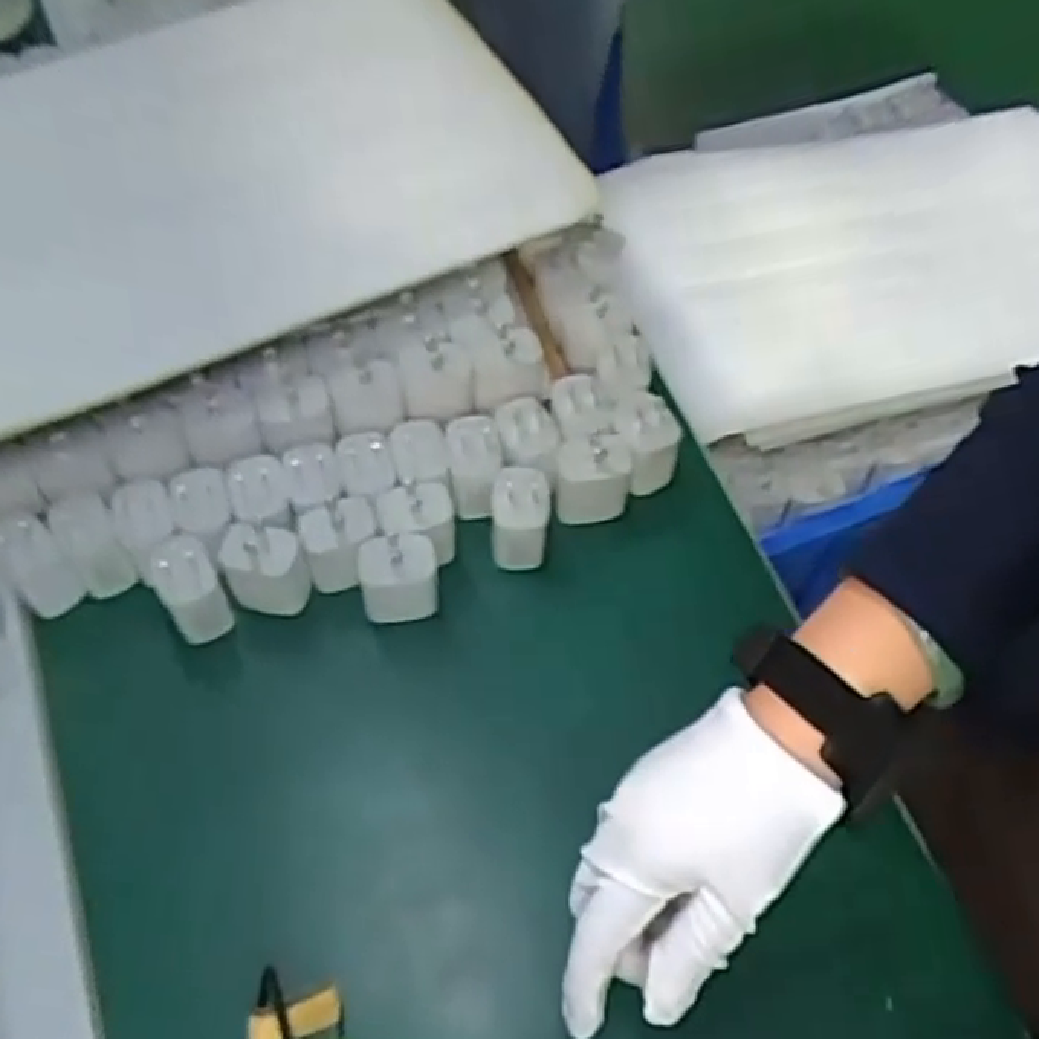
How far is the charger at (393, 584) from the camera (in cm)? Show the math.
Edges: (397, 534), (397, 623)
Physical span ≈ 4.9 cm
Span in the image = 623 - 534 = 89 px
Focal length ≈ 1100 px
Depth = focal length * physical span / span in the image = 1100 * 4.9 / 89 = 60.6 cm
